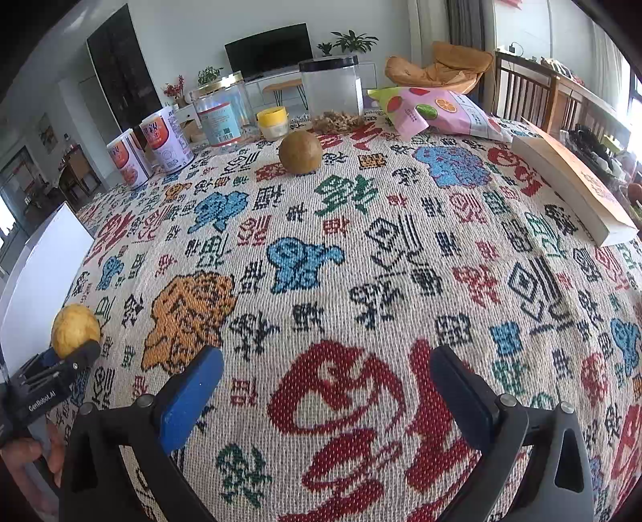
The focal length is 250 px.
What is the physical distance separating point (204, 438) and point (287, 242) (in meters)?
0.156

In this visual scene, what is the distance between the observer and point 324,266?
0.579 ft

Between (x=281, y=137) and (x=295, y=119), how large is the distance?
89mm

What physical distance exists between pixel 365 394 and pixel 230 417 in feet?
0.263

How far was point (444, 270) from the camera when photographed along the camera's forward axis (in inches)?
6.15

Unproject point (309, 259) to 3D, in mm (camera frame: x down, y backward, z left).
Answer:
(-12, -182, 11)

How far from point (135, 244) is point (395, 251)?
0.301 metres

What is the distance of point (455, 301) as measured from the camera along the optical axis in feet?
0.459

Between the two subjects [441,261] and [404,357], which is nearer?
[404,357]

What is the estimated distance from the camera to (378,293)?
0.499 feet

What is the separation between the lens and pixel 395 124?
26.7 centimetres

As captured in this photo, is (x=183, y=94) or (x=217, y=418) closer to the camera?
(x=217, y=418)

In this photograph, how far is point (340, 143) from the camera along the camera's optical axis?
0.292 metres

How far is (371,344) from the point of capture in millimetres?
137

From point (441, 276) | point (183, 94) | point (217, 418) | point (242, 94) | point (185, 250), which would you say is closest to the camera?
point (217, 418)

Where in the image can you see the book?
(573, 188)

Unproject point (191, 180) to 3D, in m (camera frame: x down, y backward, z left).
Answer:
(-0.141, -0.307, 0.196)

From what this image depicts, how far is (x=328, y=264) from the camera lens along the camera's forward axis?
0.579 feet
